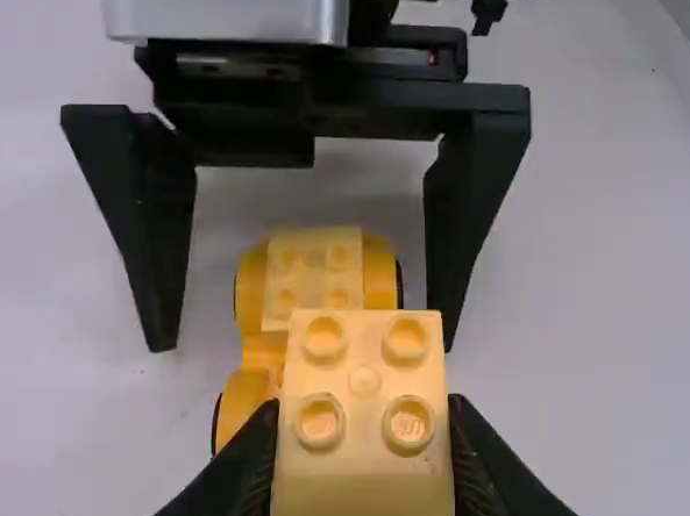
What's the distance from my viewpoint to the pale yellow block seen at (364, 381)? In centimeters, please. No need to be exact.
9 cm.

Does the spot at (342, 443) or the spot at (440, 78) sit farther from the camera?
The spot at (440, 78).

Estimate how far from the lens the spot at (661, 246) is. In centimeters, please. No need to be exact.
20 cm.

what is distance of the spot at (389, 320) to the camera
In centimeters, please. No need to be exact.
9 cm.

